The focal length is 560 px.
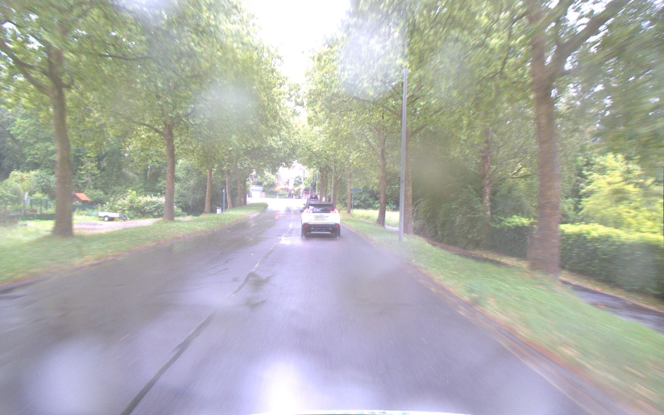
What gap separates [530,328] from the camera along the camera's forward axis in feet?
21.4

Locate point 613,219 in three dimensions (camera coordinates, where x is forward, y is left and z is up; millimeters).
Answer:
(25256, -12495, -647)

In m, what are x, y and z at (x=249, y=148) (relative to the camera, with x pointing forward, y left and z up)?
(63.75, 10.02, 6.07)

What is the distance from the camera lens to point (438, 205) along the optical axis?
133 ft

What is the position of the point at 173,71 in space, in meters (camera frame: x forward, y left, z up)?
(20.79, 6.10, 4.70)

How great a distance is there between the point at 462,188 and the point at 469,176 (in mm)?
1586

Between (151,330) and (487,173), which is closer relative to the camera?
(151,330)

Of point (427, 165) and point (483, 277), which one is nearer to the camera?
point (483, 277)

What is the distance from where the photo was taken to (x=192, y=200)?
237 ft

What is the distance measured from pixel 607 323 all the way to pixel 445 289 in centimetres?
349

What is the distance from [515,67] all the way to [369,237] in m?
10.1

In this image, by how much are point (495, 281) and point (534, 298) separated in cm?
162

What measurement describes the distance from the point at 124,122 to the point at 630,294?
28.0 m

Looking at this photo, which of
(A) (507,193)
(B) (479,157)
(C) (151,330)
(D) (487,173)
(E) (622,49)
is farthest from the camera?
(B) (479,157)

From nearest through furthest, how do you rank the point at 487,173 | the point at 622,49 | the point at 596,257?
the point at 622,49 → the point at 596,257 → the point at 487,173

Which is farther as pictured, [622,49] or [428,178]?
[428,178]

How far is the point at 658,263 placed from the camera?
694 inches

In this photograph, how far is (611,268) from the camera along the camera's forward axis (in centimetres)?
2072

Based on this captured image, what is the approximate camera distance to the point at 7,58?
1504cm

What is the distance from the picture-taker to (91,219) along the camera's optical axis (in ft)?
174

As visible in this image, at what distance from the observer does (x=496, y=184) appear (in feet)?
119

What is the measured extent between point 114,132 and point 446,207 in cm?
2401

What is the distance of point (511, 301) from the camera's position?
7.94 meters
